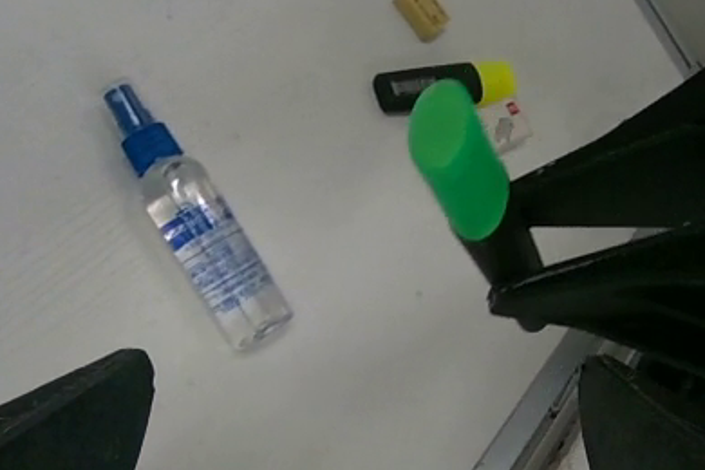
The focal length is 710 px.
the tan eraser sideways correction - 22 millimetres right.
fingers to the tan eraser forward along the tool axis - 329 millimetres.
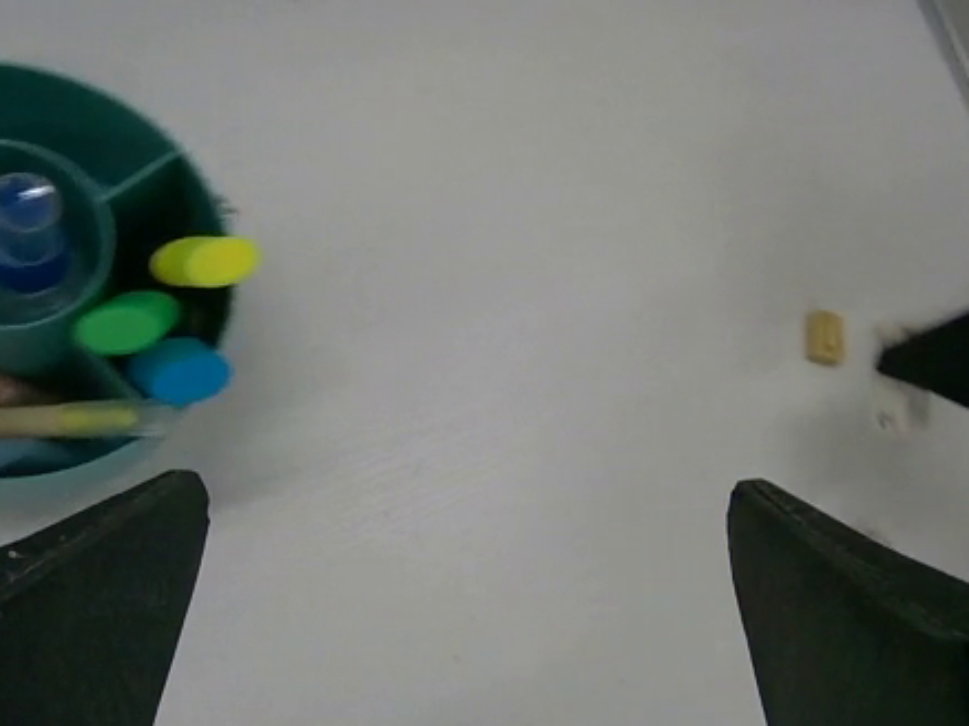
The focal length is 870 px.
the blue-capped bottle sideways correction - 131 millimetres left.
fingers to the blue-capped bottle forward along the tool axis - 105 millimetres.
